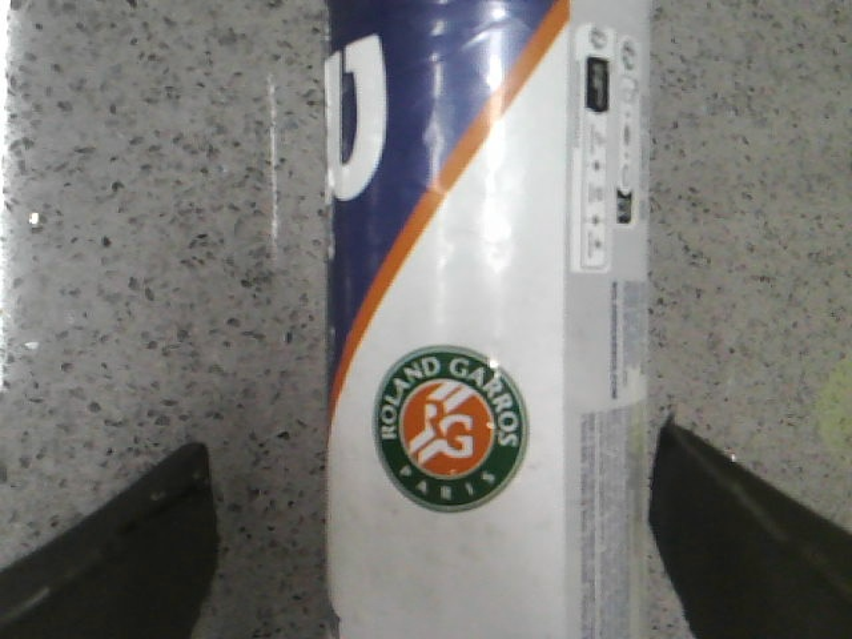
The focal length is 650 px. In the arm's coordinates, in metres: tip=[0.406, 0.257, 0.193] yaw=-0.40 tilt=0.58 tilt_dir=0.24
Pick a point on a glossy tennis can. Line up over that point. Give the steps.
Glossy tennis can: at (489, 119)
Where the gripper would land: (438, 484)
Gap right in the picture ≈ -0.009 m, ignoring height (the point only appears right of the landing spot because of the viewpoint)
Gap up in the picture ≈ 0.056 m
Picture right, in the arm's axes = (cos(yaw), sin(yaw)) = (cos(-0.40), sin(-0.40)) = (0.921, -0.389)
Picture up, in the arm's axes = (-sin(yaw), cos(yaw)) = (0.389, 0.921)
Move = gap right × picture right + gap up × picture up = -0.009 × (0.921, -0.389) + 0.056 × (0.389, 0.921) = (0.013, 0.055) m
Goal = tip + move = (0.406, 0.257) + (0.013, 0.055) = (0.419, 0.312) m
Length of the move = √(0.013² + 0.055²) = 0.057 m
Lined up before moving (within 0.02 m)? 0.057 ≥ 0.02, so no
